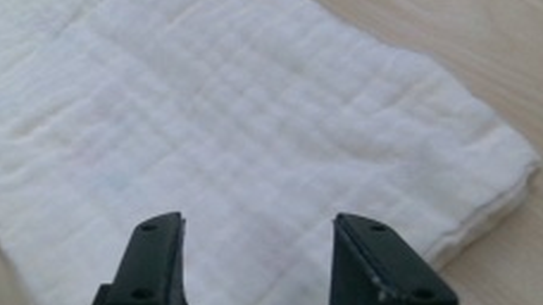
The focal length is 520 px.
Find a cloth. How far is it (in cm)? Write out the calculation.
Position in the image: (125, 84)
Edge pixels: (7, 253), (363, 33)
Size in pixels = √((363 − 7)² + (253 − 33)²) = 418 px
Actual size ≈ 14.6 cm
Distance = focal length × actual size / size in pixels = 520 × 14.6 / 418 = 18.2 cm
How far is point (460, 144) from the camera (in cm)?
15.4
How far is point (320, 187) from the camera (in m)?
0.160
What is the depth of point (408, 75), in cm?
17.3
